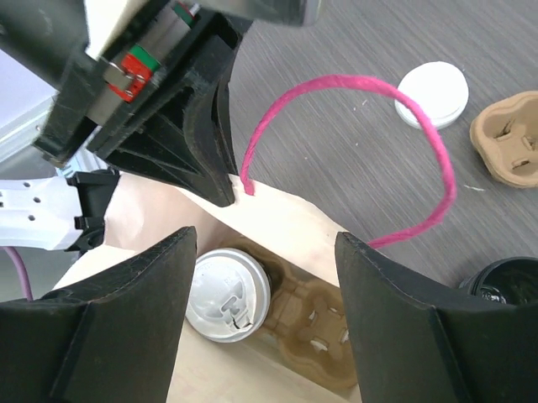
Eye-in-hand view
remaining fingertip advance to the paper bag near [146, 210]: 5 centimetres
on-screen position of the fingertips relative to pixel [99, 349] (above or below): Above
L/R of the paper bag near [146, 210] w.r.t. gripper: Left
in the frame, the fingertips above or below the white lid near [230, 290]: Above
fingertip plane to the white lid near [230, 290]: 6 centimetres
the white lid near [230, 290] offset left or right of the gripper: Left: 4 centimetres
